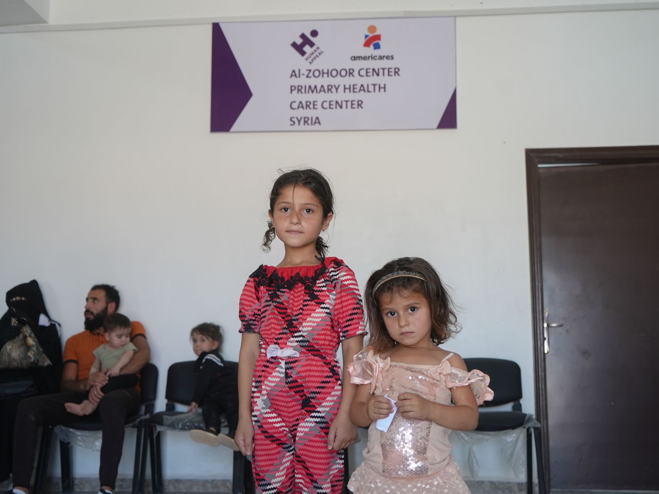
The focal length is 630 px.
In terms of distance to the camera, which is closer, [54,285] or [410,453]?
[410,453]

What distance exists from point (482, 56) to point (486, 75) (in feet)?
0.43

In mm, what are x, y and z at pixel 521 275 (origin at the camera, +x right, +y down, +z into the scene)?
(1257, 187, 4082)

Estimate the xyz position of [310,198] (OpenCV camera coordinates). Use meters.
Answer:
(-0.06, -0.16, 2.11)

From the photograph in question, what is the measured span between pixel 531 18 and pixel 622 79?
73 cm

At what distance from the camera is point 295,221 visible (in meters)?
2.08

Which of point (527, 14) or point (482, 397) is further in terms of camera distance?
point (527, 14)

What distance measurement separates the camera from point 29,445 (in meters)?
3.53

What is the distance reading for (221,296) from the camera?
4223mm

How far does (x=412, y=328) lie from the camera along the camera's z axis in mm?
1914

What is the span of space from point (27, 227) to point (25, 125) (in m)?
0.73

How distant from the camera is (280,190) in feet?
7.03

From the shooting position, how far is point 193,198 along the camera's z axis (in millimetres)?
4299

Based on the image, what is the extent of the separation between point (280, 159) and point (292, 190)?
7.23 feet

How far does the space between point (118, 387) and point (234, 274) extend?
3.34 ft

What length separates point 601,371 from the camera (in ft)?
13.3

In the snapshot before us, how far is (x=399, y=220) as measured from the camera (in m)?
4.17

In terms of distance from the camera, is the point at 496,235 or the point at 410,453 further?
the point at 496,235

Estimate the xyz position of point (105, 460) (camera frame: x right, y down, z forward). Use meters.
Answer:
(-1.26, 1.20, 3.53)

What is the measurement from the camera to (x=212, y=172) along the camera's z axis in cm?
430

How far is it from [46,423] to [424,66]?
128 inches
